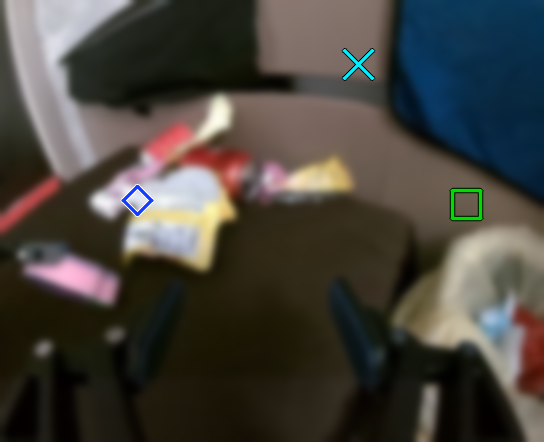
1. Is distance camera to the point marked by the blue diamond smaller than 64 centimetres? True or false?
true
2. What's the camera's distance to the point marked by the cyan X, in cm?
22.0
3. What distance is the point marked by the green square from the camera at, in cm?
23.5
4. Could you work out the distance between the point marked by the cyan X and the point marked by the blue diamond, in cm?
28.9
